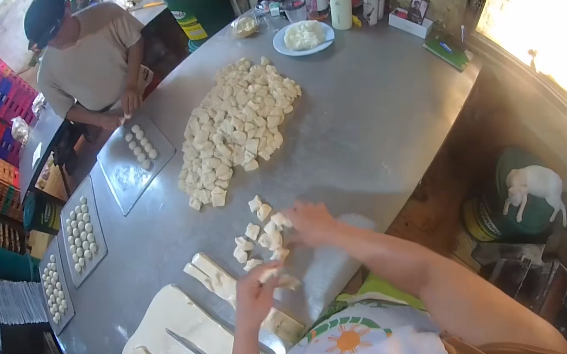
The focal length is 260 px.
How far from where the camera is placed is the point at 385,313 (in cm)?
33.9

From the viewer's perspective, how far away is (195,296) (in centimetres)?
65.9

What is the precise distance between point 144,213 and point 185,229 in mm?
204

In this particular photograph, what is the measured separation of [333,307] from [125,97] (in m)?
1.099

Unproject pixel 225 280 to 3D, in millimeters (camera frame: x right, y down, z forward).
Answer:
(-165, 279, 643)

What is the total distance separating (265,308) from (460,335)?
0.322m

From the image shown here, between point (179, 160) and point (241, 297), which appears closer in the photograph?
point (241, 297)

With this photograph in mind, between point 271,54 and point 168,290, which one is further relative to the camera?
point 271,54

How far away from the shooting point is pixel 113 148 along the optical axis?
3.114ft

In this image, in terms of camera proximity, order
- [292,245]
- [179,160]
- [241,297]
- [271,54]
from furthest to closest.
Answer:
[271,54], [179,160], [292,245], [241,297]

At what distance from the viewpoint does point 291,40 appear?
93.4 centimetres

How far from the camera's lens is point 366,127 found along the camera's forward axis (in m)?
0.773

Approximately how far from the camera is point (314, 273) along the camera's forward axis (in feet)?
2.064

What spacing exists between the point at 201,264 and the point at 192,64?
84.7 cm

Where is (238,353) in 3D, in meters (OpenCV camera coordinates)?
(-0.091, 0.312, 0.372)

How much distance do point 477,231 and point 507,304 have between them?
3.960 feet

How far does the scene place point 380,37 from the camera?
90.9cm

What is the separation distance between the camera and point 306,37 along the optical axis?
36.23 inches

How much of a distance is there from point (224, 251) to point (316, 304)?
0.988 feet

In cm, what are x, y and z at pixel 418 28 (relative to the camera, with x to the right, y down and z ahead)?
(55.9, -66.8, 85.6)

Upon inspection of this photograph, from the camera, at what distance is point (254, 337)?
0.385 metres

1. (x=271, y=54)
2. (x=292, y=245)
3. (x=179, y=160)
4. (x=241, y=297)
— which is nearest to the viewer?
(x=241, y=297)
